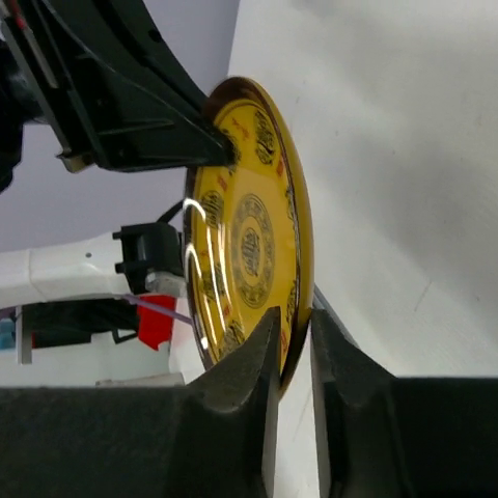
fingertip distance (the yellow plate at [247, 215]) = 7 cm
